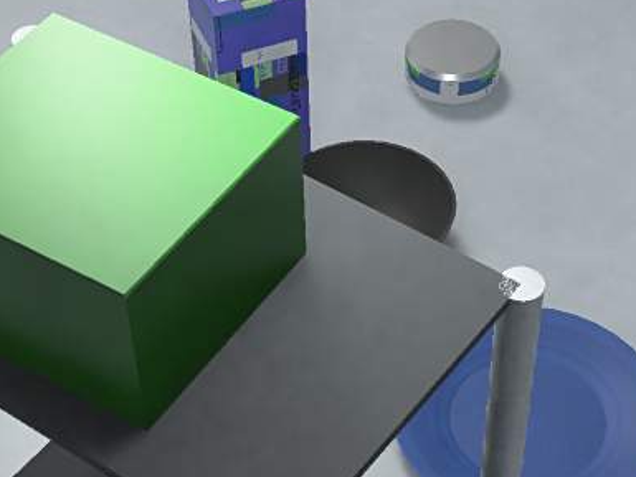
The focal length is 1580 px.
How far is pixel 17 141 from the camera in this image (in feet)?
1.77

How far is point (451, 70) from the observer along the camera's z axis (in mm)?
1377

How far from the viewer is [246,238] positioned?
0.55 m

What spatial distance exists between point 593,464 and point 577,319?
130mm

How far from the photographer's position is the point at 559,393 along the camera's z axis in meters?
1.16

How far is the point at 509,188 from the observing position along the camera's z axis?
52.07 inches

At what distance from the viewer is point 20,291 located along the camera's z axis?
525mm

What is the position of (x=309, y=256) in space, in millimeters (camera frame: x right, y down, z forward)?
(-3, 7, 595)

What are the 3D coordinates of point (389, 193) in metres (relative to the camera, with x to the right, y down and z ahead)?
(0.059, -0.037, 1.304)

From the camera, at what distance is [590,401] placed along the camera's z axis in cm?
115.8

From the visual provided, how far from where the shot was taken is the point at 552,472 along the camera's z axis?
3.656 ft
